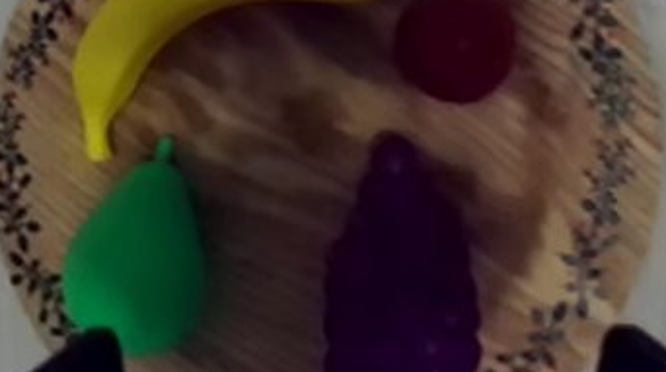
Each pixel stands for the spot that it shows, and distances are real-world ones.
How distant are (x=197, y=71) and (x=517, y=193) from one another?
0.15 metres

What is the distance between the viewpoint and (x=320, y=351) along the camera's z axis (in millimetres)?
324

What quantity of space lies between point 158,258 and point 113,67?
0.269 ft

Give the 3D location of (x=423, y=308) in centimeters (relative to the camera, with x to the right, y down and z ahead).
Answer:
(3.3, 4.5, 27.5)

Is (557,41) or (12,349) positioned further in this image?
(12,349)

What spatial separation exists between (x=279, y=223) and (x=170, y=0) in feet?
0.34

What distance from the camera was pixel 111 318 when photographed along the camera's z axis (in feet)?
0.93

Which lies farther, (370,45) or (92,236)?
(370,45)

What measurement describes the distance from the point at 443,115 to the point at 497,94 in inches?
0.96

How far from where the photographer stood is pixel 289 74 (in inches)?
12.61

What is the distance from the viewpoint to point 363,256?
0.28 m

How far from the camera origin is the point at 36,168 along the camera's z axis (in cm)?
33.6

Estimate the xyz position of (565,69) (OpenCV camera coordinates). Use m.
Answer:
(0.095, -0.048, 0.298)

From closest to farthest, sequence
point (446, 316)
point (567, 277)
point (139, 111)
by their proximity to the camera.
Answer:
point (446, 316), point (567, 277), point (139, 111)

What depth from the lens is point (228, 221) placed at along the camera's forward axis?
0.33 m

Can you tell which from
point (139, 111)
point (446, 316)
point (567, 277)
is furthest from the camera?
point (139, 111)

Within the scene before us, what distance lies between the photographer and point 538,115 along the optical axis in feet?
1.00

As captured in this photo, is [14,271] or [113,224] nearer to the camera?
[113,224]

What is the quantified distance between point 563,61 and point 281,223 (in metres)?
0.14

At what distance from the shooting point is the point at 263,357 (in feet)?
1.08

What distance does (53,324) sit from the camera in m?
0.34

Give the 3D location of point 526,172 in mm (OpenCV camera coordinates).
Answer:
(80, -6, 308)

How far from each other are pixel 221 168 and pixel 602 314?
0.17 m
